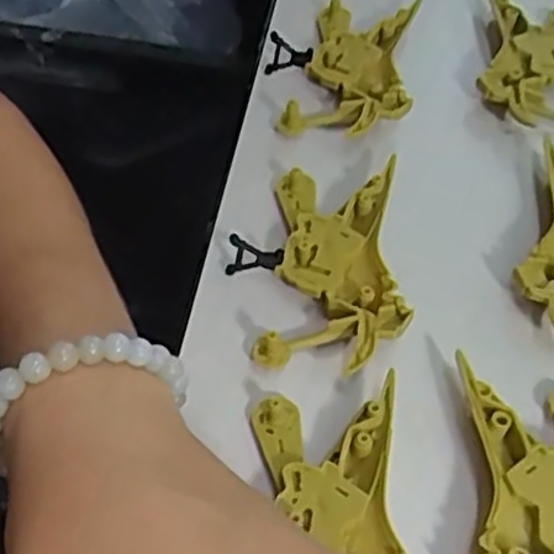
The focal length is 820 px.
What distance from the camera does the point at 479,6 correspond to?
44.4 cm

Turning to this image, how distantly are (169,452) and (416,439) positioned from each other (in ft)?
0.397

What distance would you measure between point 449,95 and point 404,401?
6.79 inches

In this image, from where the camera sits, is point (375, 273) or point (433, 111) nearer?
point (375, 273)

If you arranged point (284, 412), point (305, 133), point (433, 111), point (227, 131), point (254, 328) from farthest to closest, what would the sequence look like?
point (227, 131) > point (433, 111) > point (305, 133) > point (254, 328) > point (284, 412)

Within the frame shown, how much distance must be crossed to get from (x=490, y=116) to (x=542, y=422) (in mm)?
162

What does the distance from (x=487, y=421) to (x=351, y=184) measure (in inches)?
5.14

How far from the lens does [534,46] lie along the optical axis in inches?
16.20

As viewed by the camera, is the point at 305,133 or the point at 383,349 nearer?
the point at 383,349

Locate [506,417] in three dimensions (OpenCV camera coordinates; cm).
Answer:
(7.6, 4.7, 27.3)

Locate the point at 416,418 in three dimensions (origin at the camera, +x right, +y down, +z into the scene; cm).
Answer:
(4.9, 5.0, 28.8)

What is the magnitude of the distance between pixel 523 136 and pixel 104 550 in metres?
0.288

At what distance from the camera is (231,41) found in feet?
2.628

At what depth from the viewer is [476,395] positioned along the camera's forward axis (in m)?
0.280

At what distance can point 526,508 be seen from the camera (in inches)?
10.20

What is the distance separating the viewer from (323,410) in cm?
28.8

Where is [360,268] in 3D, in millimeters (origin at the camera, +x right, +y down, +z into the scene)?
(31, -3, 312)

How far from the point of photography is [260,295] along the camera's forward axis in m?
0.315

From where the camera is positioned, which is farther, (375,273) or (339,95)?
(339,95)

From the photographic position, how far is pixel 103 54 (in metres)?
0.615

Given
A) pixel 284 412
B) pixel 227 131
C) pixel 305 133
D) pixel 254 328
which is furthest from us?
pixel 227 131

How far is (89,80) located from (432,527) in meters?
0.481

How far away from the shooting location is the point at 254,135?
0.373m
